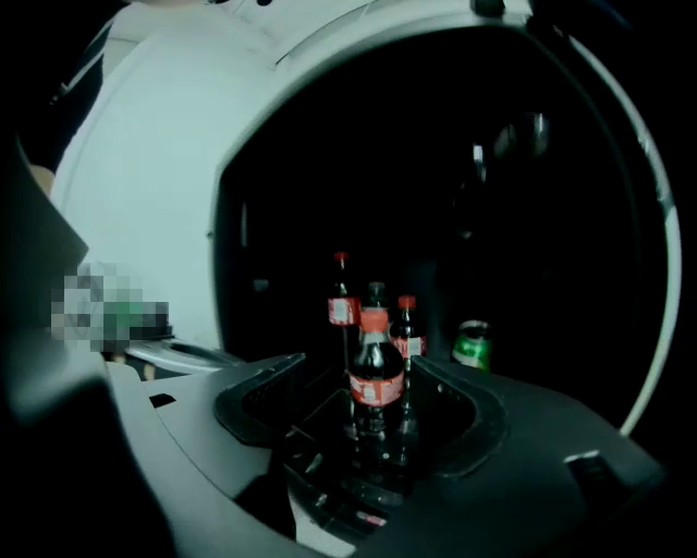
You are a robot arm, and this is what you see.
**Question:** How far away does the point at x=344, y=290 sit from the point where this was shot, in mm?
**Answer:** approx. 289 millimeters

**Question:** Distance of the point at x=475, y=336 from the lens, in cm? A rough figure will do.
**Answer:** approx. 18 centimeters

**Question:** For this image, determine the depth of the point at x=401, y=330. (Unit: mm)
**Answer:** approx. 252 millimeters

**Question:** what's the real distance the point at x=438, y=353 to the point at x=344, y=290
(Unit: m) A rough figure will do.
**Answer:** approx. 0.20 meters

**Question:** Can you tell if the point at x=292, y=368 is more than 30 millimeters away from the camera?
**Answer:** yes

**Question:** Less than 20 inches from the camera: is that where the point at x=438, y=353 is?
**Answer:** yes

